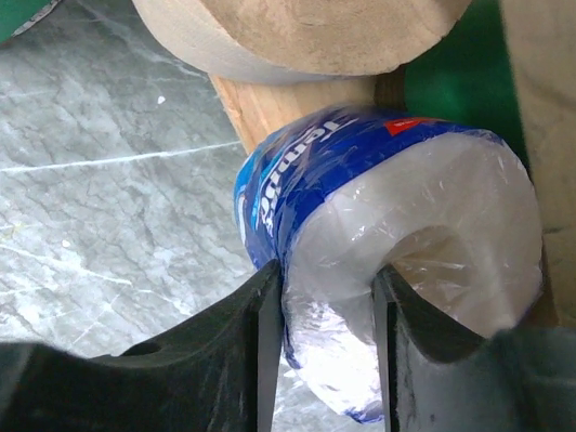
> As pictured, is the white roll at (264,21) to the left or the right of the gripper fingers?
Options: left | right
left
> Imagine sliding the blue-wrapped paper towel roll at (353,191) to where the white roll at (264,21) is: how far left/right, up/down and forward/back does it go, by the camera's axes?
Options: left: 2.4 centimetres; down: 4.6 centimetres; back: 0.7 centimetres | right: 2.4 centimetres; up: 4.6 centimetres; back: 0.7 centimetres | left: 2.4 centimetres; up: 4.6 centimetres; back: 0.7 centimetres | right: 2.4 centimetres; down: 4.6 centimetres; back: 0.7 centimetres
left: 2.4 centimetres; up: 4.6 centimetres; back: 0.7 centimetres
